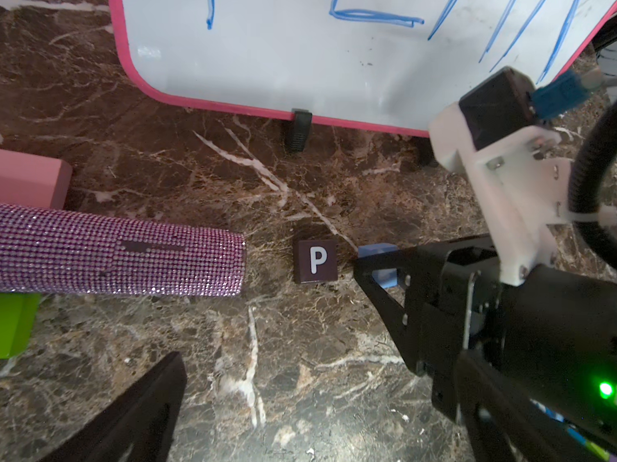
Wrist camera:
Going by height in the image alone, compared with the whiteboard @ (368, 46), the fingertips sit lower.
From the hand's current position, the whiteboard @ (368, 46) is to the right.
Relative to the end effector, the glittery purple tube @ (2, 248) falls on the left.
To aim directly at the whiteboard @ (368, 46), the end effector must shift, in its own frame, up.
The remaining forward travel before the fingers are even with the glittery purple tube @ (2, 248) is 4 cm.
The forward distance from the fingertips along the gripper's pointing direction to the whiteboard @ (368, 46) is 15 cm.
